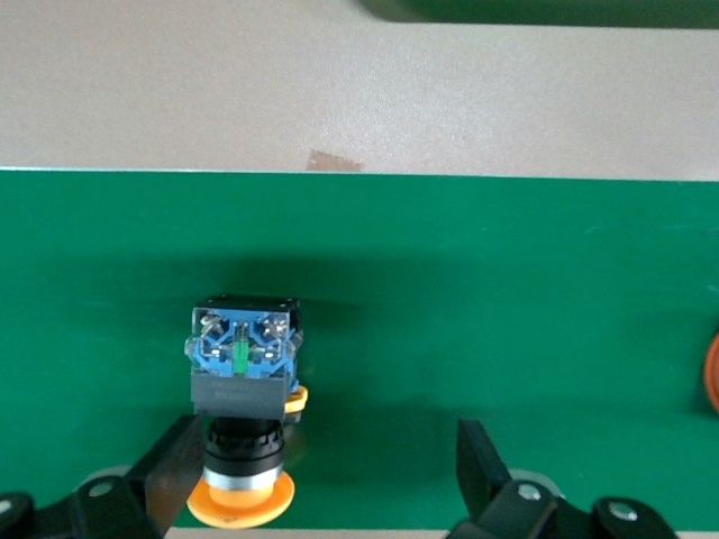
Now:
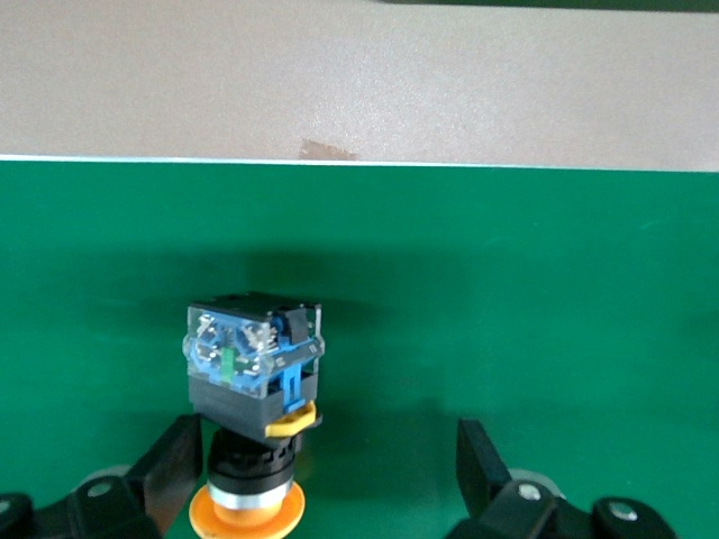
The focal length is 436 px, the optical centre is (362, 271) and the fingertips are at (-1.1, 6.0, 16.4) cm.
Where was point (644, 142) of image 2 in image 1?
[636, 151]
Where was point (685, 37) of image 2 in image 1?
[675, 52]
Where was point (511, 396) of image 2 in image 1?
[501, 394]
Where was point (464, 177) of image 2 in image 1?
[463, 186]
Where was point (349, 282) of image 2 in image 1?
[346, 286]
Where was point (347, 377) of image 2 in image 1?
[339, 374]
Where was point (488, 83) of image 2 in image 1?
[486, 96]
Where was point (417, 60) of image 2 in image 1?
[419, 74]
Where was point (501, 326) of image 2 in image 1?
[493, 327]
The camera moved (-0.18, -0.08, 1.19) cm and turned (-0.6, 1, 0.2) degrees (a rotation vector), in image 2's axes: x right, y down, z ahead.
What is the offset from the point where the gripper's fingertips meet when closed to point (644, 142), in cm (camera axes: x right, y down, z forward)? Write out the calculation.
Same point in image 1: (636, 151)
Lens distortion: small
Without the rotation = (636, 151) rotated by (0.6, -1, -0.2) degrees = (626, 146)
Parallax in x = 626 - 644 = -18 px
Pixels from centre = 626 - 362 = 264 px
Depth = (focal length × move right - pixels from centre × move ahead) / parallax = (436 × (-0.18) - 264 × 1.19) / (-18) = (-78.48 - 314.16) / (-18) = -392.64 / (-18) = 21.8 cm
Right of the camera ≈ 14.3 cm
Down from the camera ≈ -6.5 cm
Offset = (right, down, depth) - fingertips = (14.3, -6.5, 21.8) - (-1.1, 6.0, 16.4) = (15.4, -12.5, 5.4) cm
Would closing now pinch that exact spot? no
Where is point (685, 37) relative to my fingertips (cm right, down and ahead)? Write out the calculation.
Same point in image 1: (675, 52)
Lens distortion: small
Without the rotation = (675, 52) rotated by (0.6, -1, -0.2) degrees = (664, 48)
Parallax in x = 664 - 685 = -21 px
Pixels from centre = 664 - 362 = 302 px
Depth = (focal length × move right - pixels from centre × move ahead) / parallax = (436 × (-0.18) - 302 × 1.19) / (-21) = (-78.48 - 359.38) / (-21) = -437.86 / (-21) = 20.9 cm
Right of the camera ≈ 15.7 cm
Down from the camera ≈ -11.3 cm
Offset = (right, down, depth) - fingertips = (15.7, -11.3, 20.9) - (-1.1, 6.0, 16.4) = (16.8, -17.3, 4.5) cm
Would closing now pinch that exact spot? no
